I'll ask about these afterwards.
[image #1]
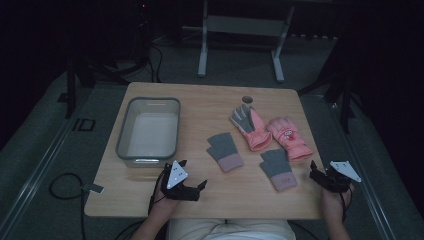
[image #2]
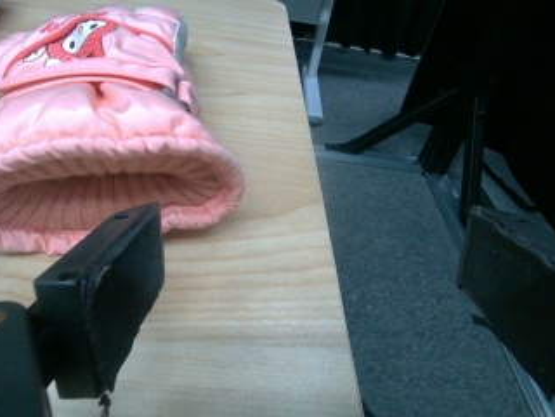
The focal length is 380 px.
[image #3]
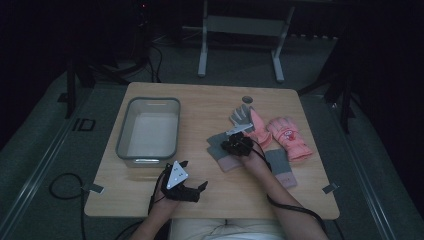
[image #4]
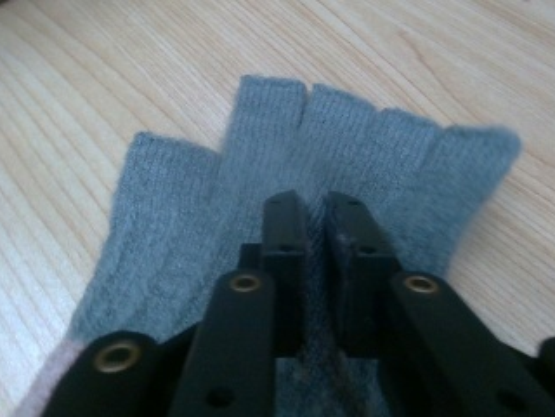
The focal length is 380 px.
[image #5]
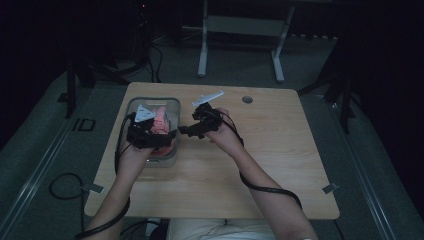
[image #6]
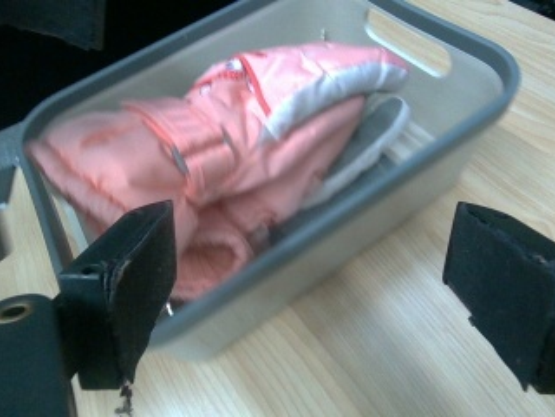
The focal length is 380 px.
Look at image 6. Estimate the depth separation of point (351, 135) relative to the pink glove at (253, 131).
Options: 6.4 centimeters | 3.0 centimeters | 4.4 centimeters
4.4 centimeters
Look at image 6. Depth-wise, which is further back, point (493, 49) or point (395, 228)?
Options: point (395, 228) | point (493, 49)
point (395, 228)
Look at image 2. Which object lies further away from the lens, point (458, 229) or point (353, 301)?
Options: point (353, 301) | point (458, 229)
point (458, 229)
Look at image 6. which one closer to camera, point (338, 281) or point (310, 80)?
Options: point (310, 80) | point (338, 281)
point (310, 80)
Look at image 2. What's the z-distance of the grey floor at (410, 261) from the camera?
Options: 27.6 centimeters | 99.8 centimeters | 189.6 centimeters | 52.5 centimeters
99.8 centimeters
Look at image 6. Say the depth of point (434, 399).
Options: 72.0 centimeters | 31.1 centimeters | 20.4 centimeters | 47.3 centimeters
20.4 centimeters
